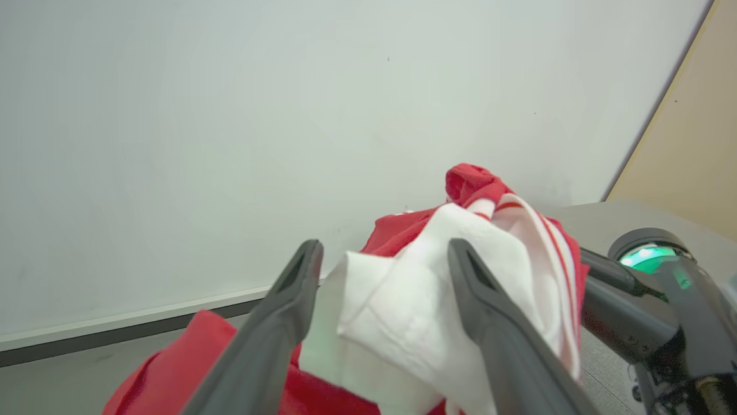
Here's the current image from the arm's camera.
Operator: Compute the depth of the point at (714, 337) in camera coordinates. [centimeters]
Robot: 10.2 centimeters
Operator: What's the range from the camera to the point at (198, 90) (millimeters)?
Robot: 510 millimeters
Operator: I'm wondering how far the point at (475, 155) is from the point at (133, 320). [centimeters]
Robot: 91.7 centimeters
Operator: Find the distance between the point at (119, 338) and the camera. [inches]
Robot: 24.4 inches
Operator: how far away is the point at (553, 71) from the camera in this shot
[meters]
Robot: 0.911 meters
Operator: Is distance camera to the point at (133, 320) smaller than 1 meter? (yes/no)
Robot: yes
